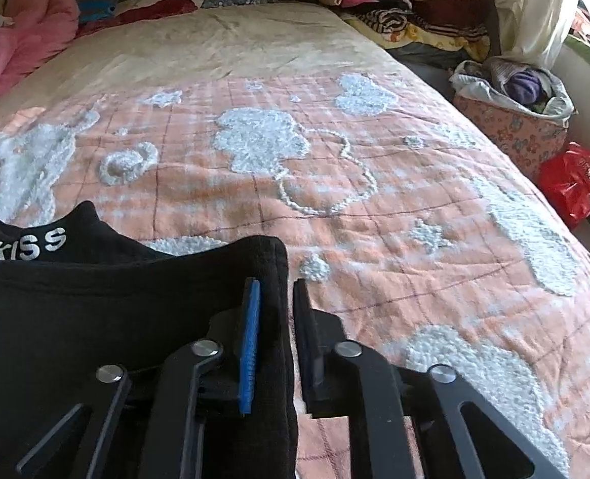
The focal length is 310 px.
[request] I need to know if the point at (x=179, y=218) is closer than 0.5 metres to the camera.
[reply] Yes.
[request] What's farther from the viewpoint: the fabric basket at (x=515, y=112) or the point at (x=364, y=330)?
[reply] The fabric basket at (x=515, y=112).
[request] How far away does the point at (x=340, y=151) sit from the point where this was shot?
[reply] 0.283 metres.
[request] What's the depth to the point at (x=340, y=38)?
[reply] 0.635 metres.
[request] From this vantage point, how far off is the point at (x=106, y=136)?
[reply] 0.296 metres.
